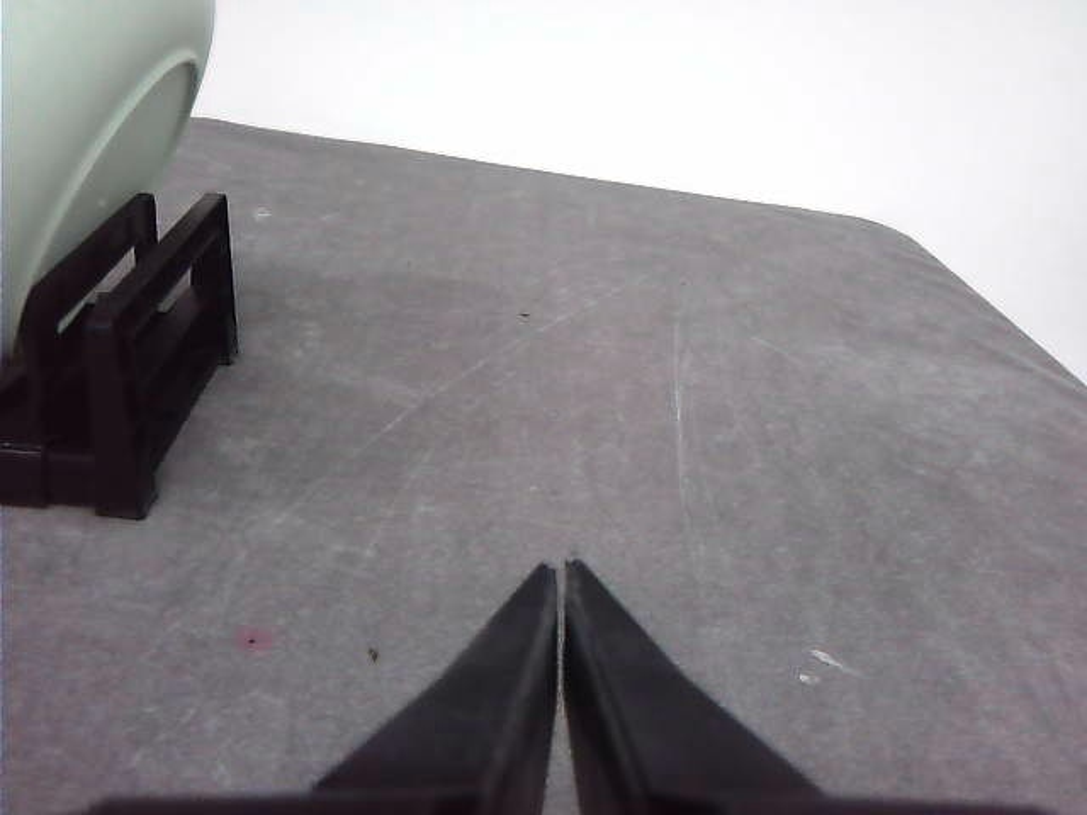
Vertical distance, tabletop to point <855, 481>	0 cm
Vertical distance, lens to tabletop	21 cm
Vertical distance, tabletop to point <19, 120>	14 cm
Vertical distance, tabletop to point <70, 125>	14 cm
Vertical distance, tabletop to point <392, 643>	0 cm
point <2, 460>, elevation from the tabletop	2 cm
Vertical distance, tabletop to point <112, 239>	8 cm
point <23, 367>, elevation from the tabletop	5 cm
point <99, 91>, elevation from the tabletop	14 cm
